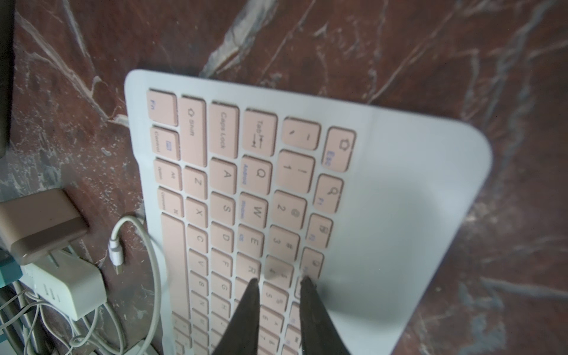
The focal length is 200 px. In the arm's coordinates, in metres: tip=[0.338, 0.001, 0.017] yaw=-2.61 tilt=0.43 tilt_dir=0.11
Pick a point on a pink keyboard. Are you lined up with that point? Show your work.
Pink keyboard: pixel (223, 247)
Going straight down, the gripper lands at: (283, 281)
Error right in the image ≈ -0.034 m
Error up in the image ≈ 0.009 m
Image right, in the arm's axes = (cos(yaw), sin(yaw)) = (cos(-2.61), sin(-2.61)) = (-0.862, -0.507)
Image up, in the arm's axes = (-sin(yaw), cos(yaw)) = (0.507, -0.862)
Move = error right × image right + error up × image up = -0.034 × (-0.862, -0.507) + 0.009 × (0.507, -0.862) = (0.034, 0.009) m
Target = tip + move = (0.338, 0.001) + (0.034, 0.009) = (0.372, 0.010) m
Length of the move = √(0.034² + 0.009²) = 0.035 m
Lined up (within 0.02 m)? 0.035 ≥ 0.02, so no
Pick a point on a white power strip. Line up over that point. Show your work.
White power strip: pixel (69, 285)
Going straight down, the gripper lands at: (283, 281)
Error right in the image ≈ -0.206 m
Error up in the image ≈ -0.069 m
Image right, in the arm's axes = (cos(yaw), sin(yaw)) = (cos(-2.61), sin(-2.61)) = (-0.862, -0.507)
Image up, in the arm's axes = (-sin(yaw), cos(yaw)) = (0.507, -0.862)
Move = error right × image right + error up × image up = -0.206 × (-0.862, -0.507) + (-0.069) × (0.507, -0.862) = (0.143, 0.164) m
Target = tip + move = (0.338, 0.001) + (0.143, 0.164) = (0.481, 0.165) m
Length of the move = √(0.143² + 0.164²) = 0.218 m
Lined up before moving (within 0.02 m)? 0.218 ≥ 0.02, so no
